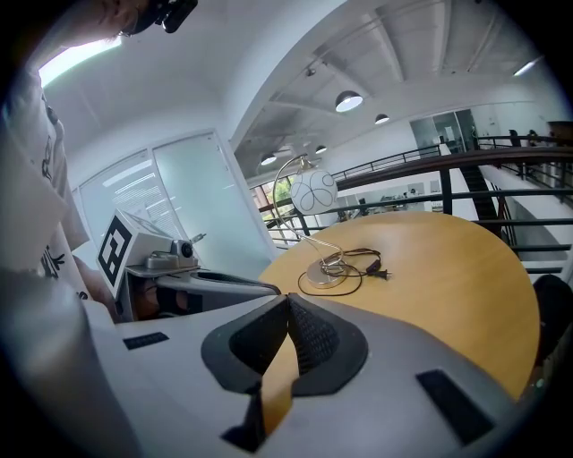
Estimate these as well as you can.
> Point (328, 199): more than 80 centimetres from the lens or not?
no
> Give me the range from the camera to point (306, 113). No need to be exact. Write numbers in words.
three hundred sixty-four centimetres
> Does point (225, 224) lie farther from the camera than point (392, 153)?
no
> What's the camera's distance to point (241, 219)? No need to be exact. Write numbers in words.
one hundred eighty-nine centimetres
> hey which is further back, point (389, 157) or point (260, 218)
point (389, 157)
